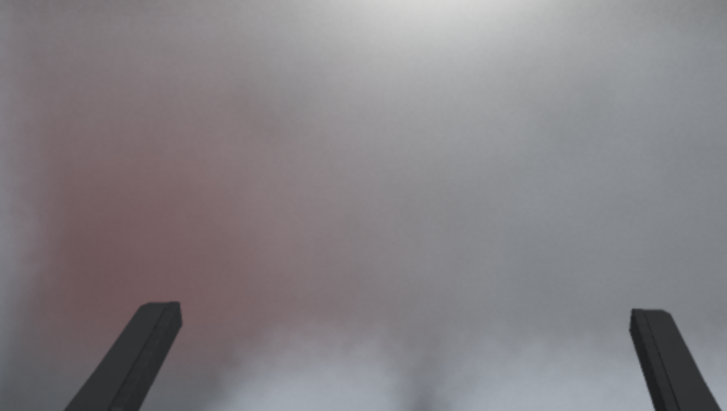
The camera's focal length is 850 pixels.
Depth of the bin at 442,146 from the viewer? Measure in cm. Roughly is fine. 18
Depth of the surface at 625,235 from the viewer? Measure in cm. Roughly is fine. 19
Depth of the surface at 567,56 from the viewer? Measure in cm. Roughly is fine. 17
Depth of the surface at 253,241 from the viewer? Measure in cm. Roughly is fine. 20
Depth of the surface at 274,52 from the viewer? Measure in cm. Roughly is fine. 18
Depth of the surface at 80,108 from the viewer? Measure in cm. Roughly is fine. 19
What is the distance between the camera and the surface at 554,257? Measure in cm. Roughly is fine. 19
